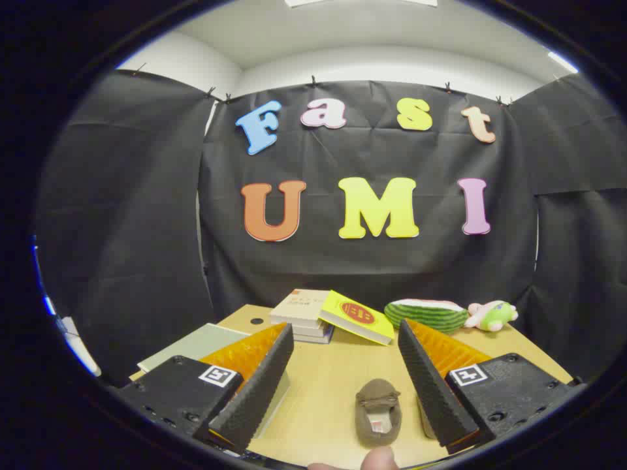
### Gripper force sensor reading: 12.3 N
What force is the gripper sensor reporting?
12.3 N

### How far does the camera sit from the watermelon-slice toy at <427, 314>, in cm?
57.9

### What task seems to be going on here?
The gripper seems to be reaching toward a small brown shoe on the table, perhaps to pick it up.

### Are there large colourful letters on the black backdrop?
Yes, large colourful letters are fixed to the black backdrop.

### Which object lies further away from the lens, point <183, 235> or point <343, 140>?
point <183, 235>

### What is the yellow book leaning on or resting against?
The yellow book is resting against a stack of pale books on the table.

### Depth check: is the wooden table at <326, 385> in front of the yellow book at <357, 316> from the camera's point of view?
yes

